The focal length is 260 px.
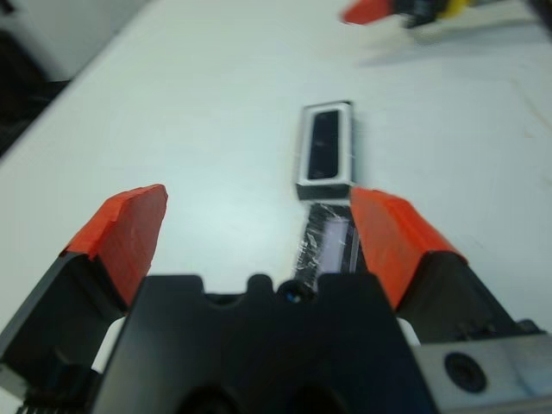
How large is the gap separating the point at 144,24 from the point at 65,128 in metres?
0.349

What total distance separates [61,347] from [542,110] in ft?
1.174

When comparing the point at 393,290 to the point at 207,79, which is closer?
the point at 393,290

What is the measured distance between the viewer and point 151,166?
1.087 feet

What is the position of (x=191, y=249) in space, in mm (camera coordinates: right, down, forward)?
(-65, 30, 244)

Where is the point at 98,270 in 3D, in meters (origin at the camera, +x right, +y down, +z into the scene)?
(-0.047, 0.015, 0.076)

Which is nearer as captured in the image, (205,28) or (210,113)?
(210,113)

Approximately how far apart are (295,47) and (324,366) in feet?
1.455

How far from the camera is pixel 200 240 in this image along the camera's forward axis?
0.248 metres

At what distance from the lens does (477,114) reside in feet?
0.772

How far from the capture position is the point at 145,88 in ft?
1.473

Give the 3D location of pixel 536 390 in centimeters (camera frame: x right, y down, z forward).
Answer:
(4.7, 3.0, 4.1)

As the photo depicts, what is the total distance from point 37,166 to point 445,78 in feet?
1.836

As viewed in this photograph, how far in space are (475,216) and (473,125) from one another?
0.319 ft

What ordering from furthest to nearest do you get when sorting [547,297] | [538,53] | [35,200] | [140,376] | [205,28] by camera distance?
1. [205,28]
2. [35,200]
3. [538,53]
4. [547,297]
5. [140,376]

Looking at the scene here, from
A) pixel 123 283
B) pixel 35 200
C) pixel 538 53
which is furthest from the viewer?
pixel 35 200

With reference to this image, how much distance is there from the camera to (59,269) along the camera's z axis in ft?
0.219

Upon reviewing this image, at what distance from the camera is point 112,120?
421 mm

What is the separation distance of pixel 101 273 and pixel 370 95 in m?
0.311

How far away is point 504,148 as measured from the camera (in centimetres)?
21.0

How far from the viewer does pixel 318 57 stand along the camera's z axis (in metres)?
0.356

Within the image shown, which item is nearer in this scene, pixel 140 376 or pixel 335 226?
pixel 140 376

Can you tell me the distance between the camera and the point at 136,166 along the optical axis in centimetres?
34.0
